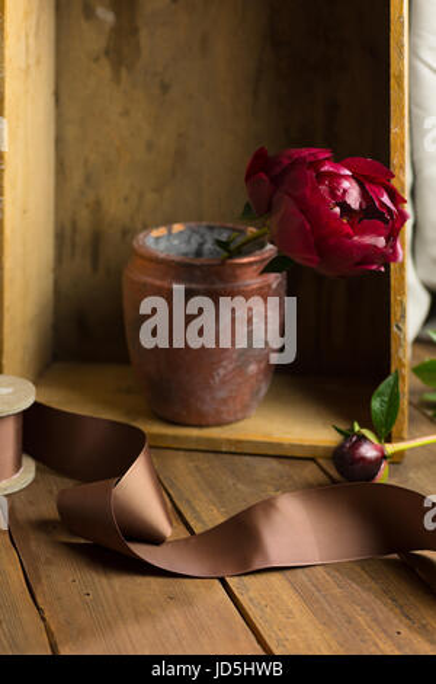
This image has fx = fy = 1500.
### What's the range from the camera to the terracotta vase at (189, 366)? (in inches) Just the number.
44.3

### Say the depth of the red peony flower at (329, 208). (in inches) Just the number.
39.8

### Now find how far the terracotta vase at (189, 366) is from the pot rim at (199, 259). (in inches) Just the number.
3.2

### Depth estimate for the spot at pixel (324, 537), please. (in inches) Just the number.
39.7

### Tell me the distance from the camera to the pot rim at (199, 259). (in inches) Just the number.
43.8

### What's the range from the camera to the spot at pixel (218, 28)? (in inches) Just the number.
47.7

